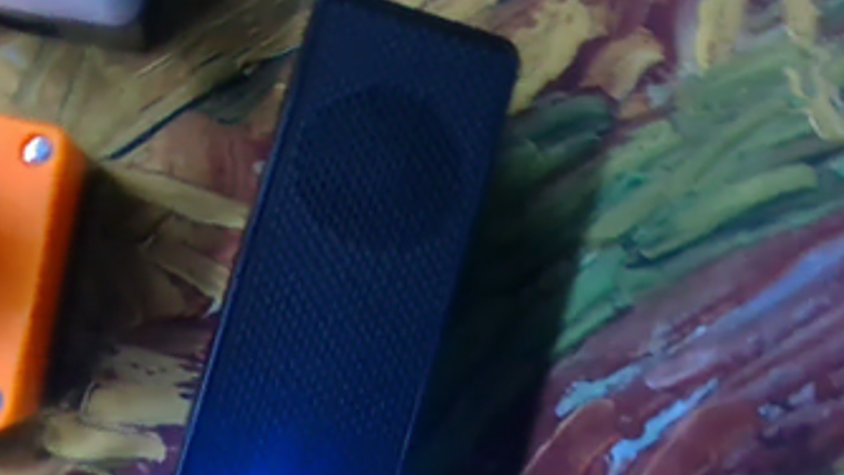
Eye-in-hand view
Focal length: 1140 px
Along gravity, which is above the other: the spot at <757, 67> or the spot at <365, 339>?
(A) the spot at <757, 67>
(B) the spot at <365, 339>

(B) the spot at <365, 339>

